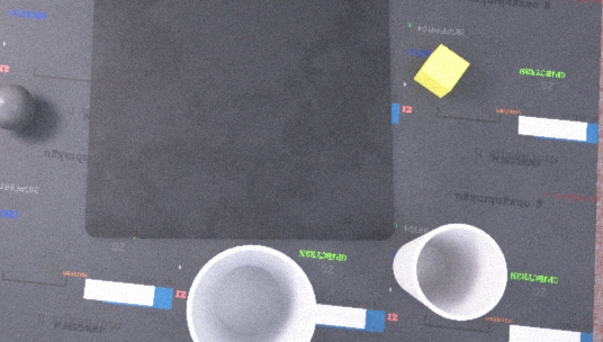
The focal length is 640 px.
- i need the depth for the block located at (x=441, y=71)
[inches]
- 22.0 inches
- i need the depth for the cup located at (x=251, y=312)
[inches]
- 21.4 inches
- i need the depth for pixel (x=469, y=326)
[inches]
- 22.2 inches
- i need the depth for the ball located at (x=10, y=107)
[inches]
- 20.1 inches
